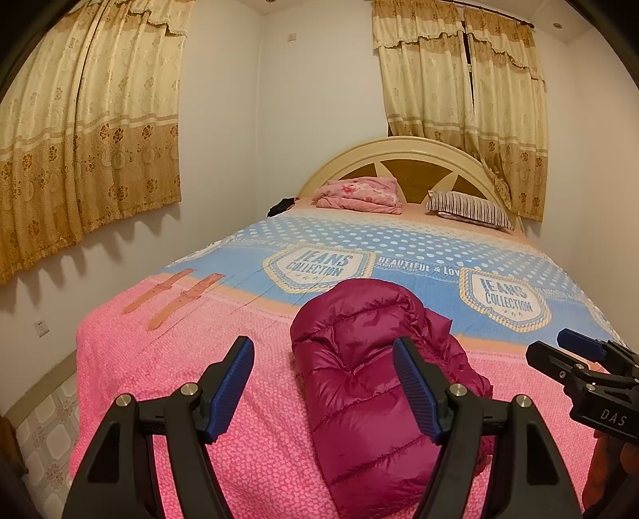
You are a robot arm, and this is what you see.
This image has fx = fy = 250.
Looking through the camera, the spot at (457, 217) is about 1382 mm away.
Measured from the camera, the spot at (254, 262) is 739 mm away.
When the spot at (183, 347) and the spot at (247, 296) are compared by camera distance, the farther is the spot at (247, 296).
From the lens, the spot at (141, 205) is about 1121 mm away.
The spot at (183, 347) and the spot at (141, 205) sit about 1232 mm from each other.
The estimated depth of the spot at (361, 317) from the camera is 301 mm.
Measured point to point, the spot at (254, 262) and the spot at (361, 317) are 517 mm apart.
From the lens, the spot at (157, 328) is about 411 mm away.
